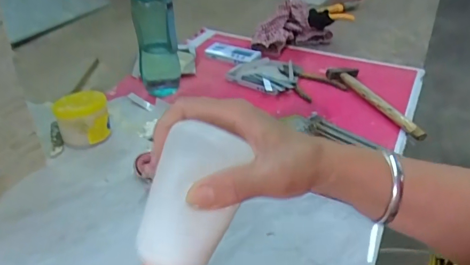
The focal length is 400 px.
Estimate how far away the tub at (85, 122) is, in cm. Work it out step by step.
Edges: (53, 114), (108, 114)
True span ≈ 8.6 cm
Span in pixels = 108 - 53 = 55 px
Depth = focal length · true span / span in pixels = 400 · 8.6 / 55 = 62.5 cm
